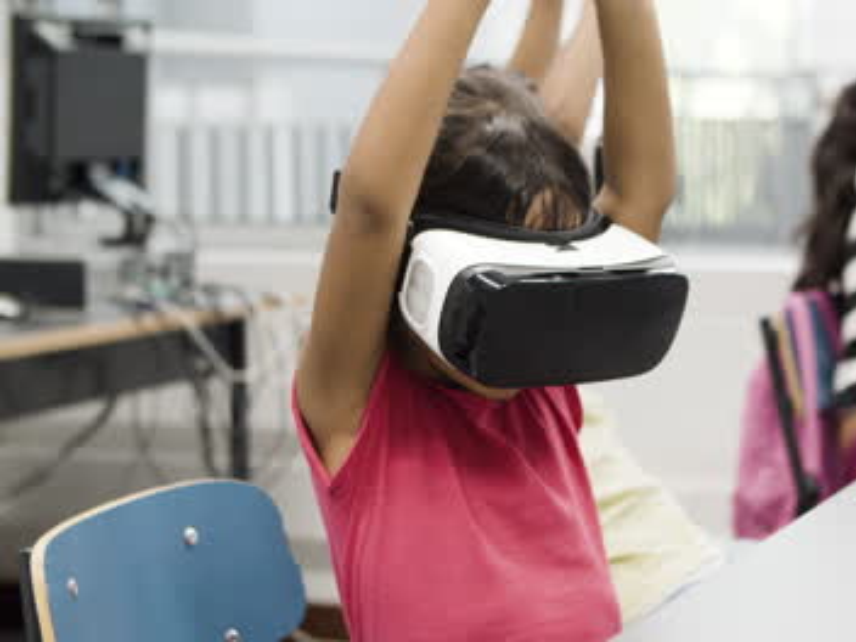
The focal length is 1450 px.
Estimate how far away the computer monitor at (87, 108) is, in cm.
300.4
